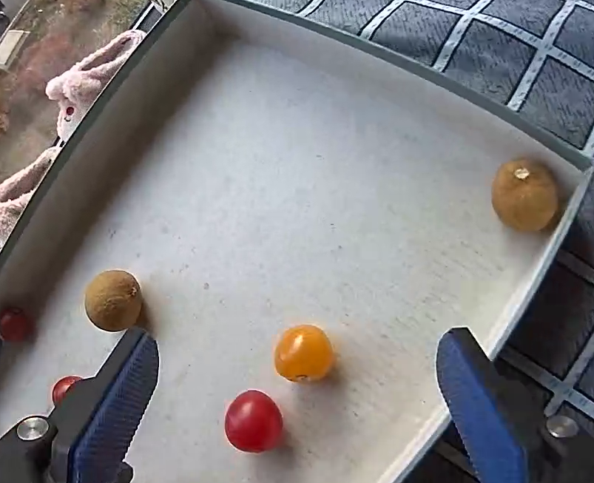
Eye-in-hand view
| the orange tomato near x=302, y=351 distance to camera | 6.3 inches |
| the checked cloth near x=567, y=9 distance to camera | 6.8 inches |
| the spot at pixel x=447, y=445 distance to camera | 6.0 inches |
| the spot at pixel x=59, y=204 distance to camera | 8.6 inches |
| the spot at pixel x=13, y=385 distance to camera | 8.7 inches |
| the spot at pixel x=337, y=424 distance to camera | 6.5 inches |
